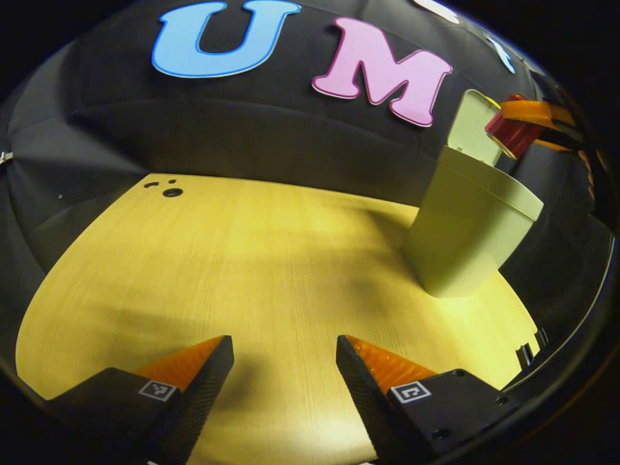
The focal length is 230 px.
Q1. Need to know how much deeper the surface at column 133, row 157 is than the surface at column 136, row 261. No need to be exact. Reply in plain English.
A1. From the camera, the surface at column 133, row 157 is more distant than the surface at column 136, row 261 by 21cm.

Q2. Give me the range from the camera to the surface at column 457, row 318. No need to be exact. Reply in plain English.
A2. From where the picture was taken, the surface at column 457, row 318 is about 34cm away.

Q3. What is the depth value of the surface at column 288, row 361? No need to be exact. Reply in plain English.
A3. Seen from the camera, the surface at column 288, row 361 lies at a depth of 22cm.

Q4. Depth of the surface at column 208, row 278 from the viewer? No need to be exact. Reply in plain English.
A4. The depth of the surface at column 208, row 278 is 31cm.

